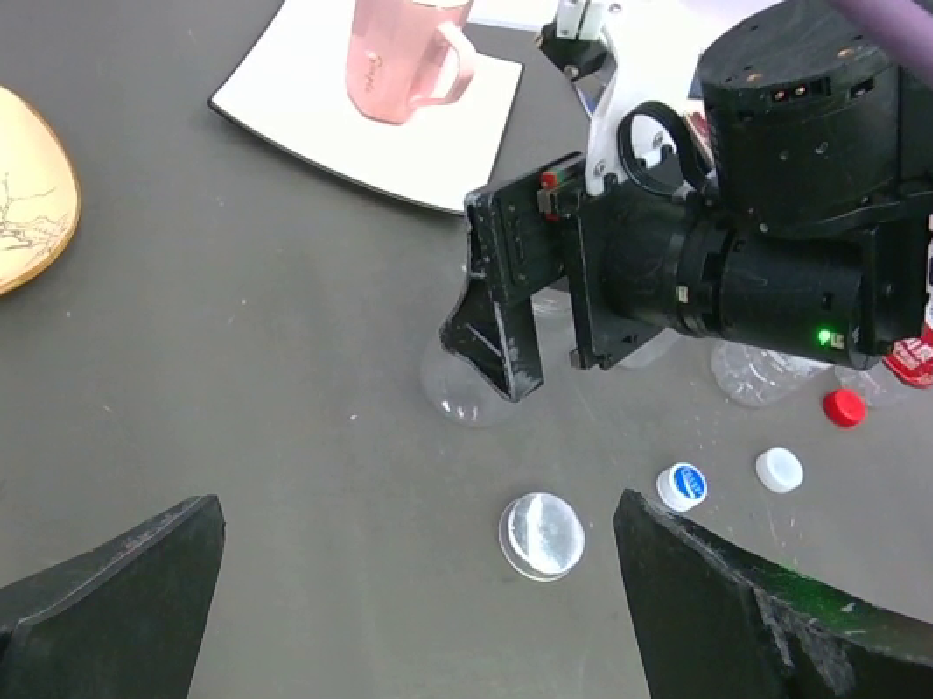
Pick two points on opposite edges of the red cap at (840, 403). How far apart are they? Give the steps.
Real size: about 3.3 cm
Edges: (830, 393), (860, 423)
Size in the image = sqrt((860 - 830)^2 + (423 - 393)^2) = 42 px
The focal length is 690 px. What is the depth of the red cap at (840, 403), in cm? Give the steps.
Distance = focal length * real size / size in the image = 690 * 3.3 / 42 = 54.2 cm
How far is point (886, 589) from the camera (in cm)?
49.2
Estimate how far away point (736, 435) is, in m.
0.52
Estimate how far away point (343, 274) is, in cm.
48.2
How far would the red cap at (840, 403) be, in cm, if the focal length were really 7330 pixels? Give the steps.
Distance = focal length * real size / size in the image = 7330 * 3.3 / 42 = 575.9 cm
